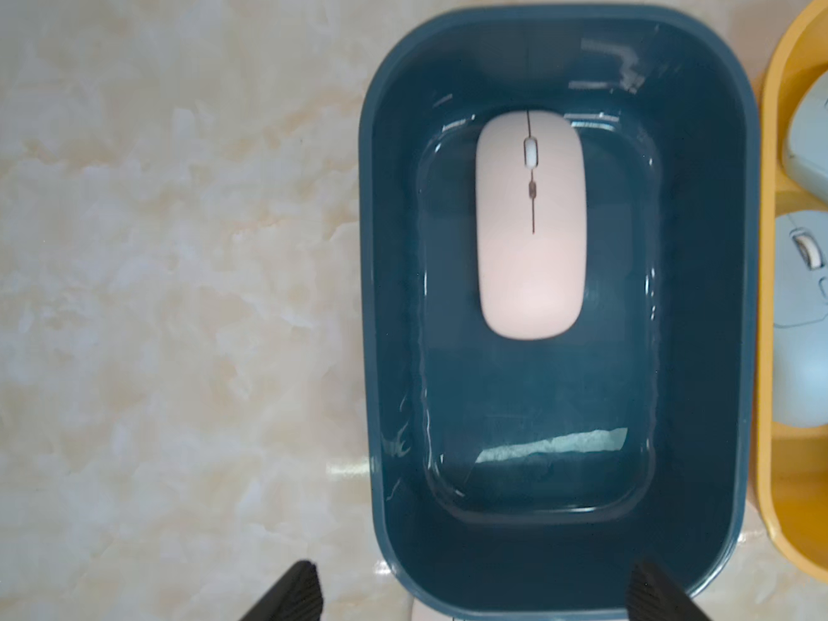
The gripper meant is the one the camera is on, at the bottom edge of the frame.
(1) Say the depth of the box at (534, 413). [centimeters] No need to be exact.
Solution: 25cm
(2) You're trying to reach the box at (534, 413). Move left or right?
Solution: right
